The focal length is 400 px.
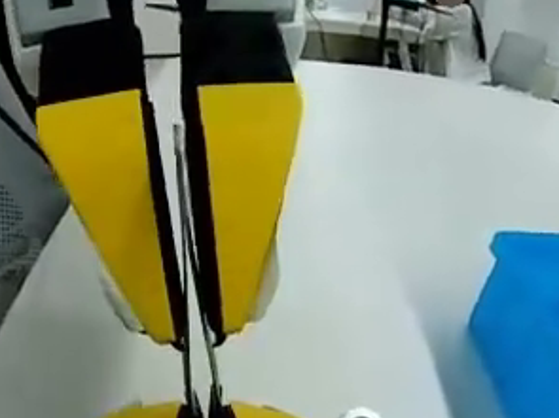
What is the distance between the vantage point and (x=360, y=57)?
2.31 m

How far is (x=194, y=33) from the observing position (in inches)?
3.16

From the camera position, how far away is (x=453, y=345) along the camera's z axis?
185mm

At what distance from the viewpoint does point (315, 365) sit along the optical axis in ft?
0.55

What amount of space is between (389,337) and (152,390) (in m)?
0.11

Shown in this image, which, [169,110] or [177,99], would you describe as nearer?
[169,110]

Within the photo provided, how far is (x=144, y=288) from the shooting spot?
0.06 metres

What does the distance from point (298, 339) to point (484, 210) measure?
21.7 centimetres

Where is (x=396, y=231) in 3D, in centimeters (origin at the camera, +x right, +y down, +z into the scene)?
(8.2, 1.5, 26.9)

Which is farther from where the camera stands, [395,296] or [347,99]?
[347,99]

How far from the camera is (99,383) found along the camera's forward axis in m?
0.14

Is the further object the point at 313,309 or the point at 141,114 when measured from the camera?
the point at 313,309

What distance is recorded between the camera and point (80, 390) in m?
0.14

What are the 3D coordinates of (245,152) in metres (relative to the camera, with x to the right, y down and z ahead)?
(-0.006, -0.010, 0.073)

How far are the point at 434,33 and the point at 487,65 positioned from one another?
1.261 feet

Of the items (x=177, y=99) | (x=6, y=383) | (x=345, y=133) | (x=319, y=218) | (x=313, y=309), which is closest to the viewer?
(x=6, y=383)

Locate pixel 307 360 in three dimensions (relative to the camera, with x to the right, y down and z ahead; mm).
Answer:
(14, 67, 171)

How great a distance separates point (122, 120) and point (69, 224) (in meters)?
0.20

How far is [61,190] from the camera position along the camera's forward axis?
263mm

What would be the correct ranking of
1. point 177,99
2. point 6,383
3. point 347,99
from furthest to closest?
1. point 347,99
2. point 177,99
3. point 6,383

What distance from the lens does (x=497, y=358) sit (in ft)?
0.54

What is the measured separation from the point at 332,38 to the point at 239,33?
97.45 inches

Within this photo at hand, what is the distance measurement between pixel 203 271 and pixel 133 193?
19mm
